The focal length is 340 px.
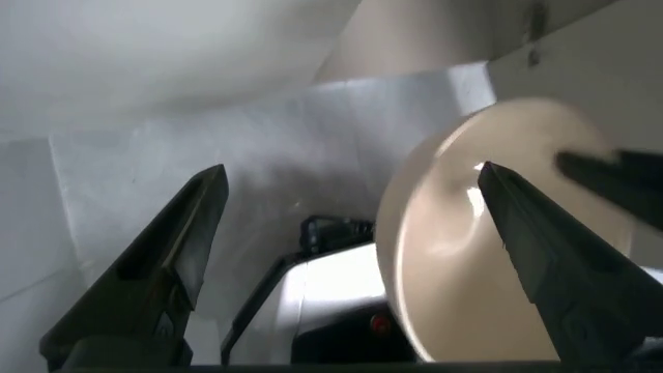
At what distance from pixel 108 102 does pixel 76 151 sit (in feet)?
0.927

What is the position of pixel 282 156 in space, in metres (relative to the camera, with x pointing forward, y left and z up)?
(0.684, 0.100, 0.069)

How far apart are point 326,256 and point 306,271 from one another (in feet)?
0.114

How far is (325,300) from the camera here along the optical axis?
47.0 centimetres

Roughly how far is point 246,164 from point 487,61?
1.649ft

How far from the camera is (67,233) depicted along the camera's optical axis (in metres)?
0.587

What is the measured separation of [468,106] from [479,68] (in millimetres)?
88

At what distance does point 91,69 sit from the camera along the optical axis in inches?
11.02

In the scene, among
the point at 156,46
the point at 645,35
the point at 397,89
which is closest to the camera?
the point at 156,46

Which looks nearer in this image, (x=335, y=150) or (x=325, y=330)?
(x=325, y=330)

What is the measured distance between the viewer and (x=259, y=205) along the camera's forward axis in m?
0.683

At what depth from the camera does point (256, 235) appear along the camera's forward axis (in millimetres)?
686

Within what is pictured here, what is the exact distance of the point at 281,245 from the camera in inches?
27.56

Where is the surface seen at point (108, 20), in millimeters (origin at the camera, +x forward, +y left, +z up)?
(208, 139, 106)

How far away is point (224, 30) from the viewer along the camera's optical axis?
258 mm

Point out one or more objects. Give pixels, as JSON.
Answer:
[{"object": "bowl", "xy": [456, 238]}]

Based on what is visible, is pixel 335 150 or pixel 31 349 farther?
pixel 335 150

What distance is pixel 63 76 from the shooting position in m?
0.280
